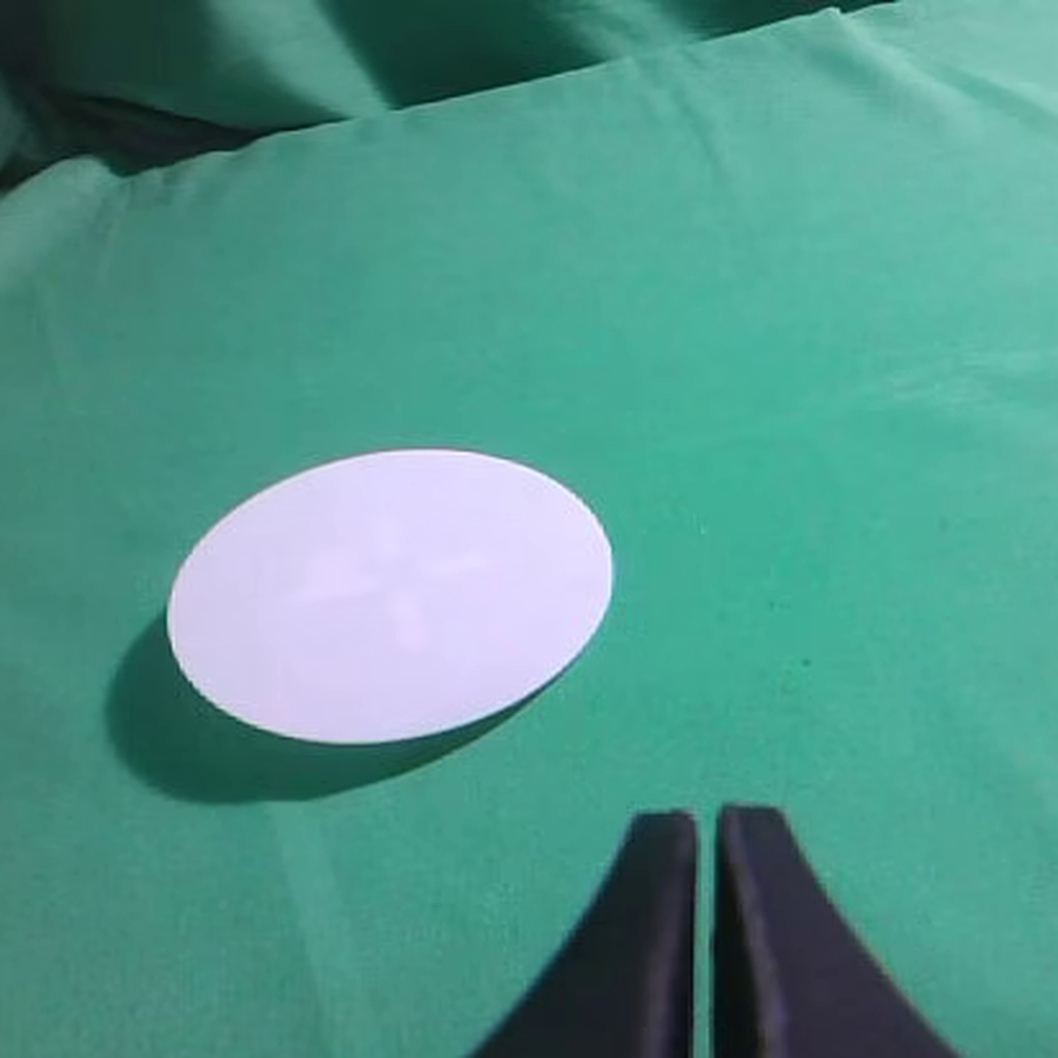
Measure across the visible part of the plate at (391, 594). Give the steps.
Actual size: about 11.8 cm
Opposite edges: (171, 637), (610, 554)
Size in pixels = sqrt((610 - 171)^2 + (637 - 554)^2) = 447 px
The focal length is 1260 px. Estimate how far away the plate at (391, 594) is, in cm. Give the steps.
Distance = focal length * actual size / size in pixels = 1260 * 11.8 / 447 = 33.3 cm
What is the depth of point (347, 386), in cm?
45.3
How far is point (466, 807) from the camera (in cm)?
29.4
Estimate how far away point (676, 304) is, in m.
0.46
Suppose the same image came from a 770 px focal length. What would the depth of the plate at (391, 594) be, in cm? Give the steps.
Distance = focal length * actual size / size in pixels = 770 * 11.8 / 447 = 20.3 cm
